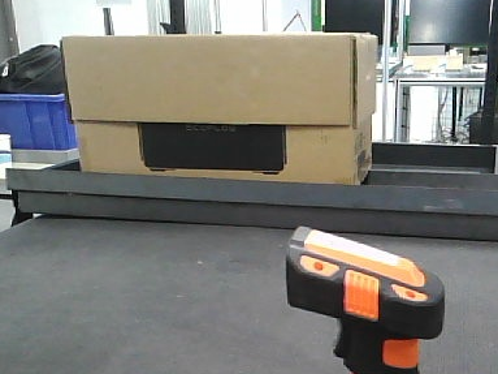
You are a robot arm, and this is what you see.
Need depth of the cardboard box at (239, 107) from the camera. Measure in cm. About 101.5cm.
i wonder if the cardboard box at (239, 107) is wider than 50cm no
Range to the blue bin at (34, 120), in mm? The depth is 1807mm.
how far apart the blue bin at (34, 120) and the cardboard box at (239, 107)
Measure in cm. ~104.7cm
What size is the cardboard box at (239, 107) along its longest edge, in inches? My estimate is 19.6in.
